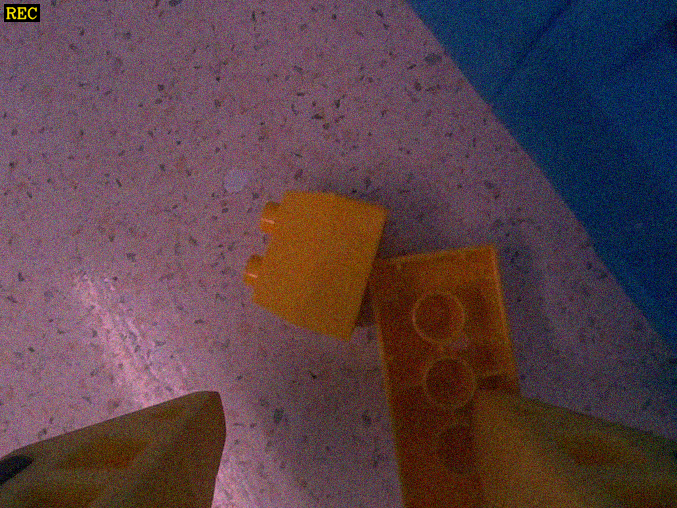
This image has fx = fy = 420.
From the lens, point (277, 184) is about 5.0 inches away.
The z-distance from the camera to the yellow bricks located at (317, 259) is 3.8 inches.
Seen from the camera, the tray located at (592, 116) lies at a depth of 2.8 inches.
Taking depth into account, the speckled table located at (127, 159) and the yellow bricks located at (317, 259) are 3.1 inches apart.
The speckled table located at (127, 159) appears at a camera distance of 5.2 inches.
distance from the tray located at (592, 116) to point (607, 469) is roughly 2.2 inches
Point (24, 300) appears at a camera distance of 5.2 inches.
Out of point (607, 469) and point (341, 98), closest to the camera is point (607, 469).
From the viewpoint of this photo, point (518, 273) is 4.8 inches away.
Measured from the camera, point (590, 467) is 2.4 inches away.
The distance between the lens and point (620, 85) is 2.6 inches.
